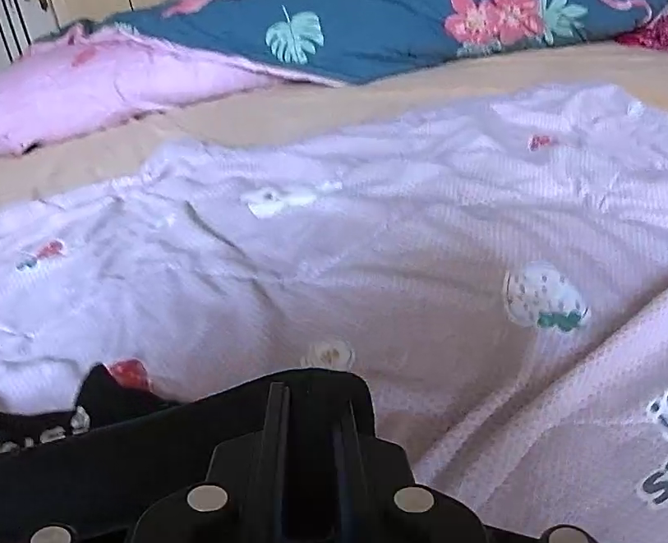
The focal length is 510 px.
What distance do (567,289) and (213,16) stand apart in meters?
0.912

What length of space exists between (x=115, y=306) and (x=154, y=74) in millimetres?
741

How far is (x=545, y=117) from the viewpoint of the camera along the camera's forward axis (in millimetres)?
545

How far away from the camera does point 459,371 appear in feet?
0.927

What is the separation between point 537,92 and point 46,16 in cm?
289.5

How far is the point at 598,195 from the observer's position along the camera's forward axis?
0.398 meters

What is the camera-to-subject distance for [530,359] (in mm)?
275

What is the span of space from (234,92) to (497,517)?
0.932 meters

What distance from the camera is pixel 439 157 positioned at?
49.0 cm

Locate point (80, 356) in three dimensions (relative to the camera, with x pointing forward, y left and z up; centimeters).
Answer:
(35.5, 19.8, -6.6)

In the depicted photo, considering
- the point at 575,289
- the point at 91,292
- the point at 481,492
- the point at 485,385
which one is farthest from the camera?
the point at 91,292

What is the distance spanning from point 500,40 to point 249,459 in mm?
955

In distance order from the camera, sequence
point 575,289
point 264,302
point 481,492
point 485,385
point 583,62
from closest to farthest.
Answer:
point 481,492
point 485,385
point 575,289
point 264,302
point 583,62

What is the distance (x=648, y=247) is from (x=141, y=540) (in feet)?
1.265

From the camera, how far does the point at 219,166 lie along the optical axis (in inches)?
22.21

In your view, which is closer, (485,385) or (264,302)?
(485,385)

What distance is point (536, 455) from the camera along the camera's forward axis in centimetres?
22.7

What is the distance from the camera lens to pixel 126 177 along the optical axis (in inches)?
24.17

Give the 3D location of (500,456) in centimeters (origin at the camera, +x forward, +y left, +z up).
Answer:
(22.9, -8.4, -9.1)

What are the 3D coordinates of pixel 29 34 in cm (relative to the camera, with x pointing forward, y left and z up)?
(242.0, 184.1, 145.9)

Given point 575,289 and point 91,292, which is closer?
point 575,289

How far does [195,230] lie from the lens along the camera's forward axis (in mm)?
476

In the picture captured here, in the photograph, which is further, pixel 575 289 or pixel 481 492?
pixel 575 289
